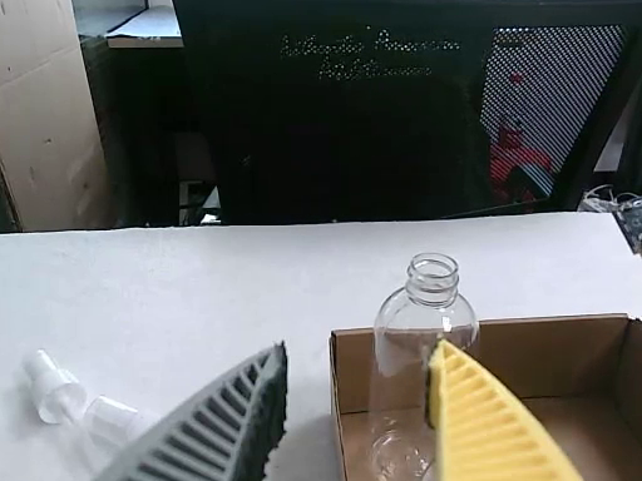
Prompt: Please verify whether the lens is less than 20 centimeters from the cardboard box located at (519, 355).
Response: no

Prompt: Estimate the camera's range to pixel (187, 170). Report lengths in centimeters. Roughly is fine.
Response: 223

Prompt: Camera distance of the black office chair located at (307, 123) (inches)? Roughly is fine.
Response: 28

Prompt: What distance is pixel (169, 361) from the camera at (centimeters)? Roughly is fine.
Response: 41

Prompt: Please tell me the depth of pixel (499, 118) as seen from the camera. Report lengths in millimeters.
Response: 696

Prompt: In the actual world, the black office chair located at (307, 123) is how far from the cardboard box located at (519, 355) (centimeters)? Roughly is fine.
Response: 47

